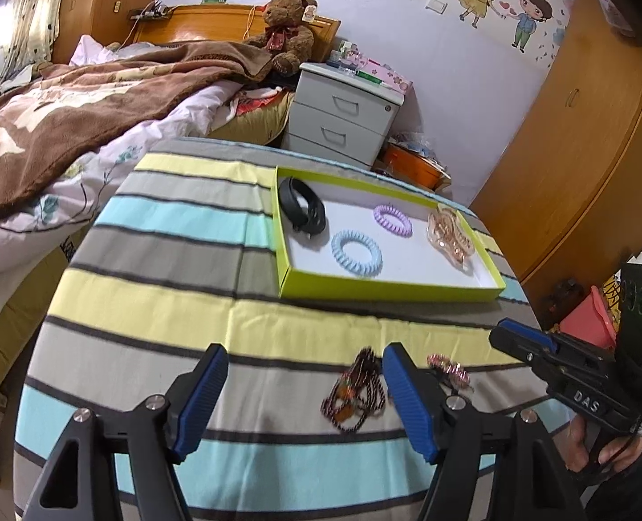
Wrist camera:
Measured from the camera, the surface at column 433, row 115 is 120.4 centimeters away.
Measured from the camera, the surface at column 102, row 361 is 12.6 centimeters away.
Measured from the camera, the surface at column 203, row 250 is 21.7 centimeters away.
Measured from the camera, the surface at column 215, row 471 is 11.2 centimeters away.
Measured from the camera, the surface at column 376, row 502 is 12.3 centimeters away.
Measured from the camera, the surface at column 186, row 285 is 18.9 centimeters away.
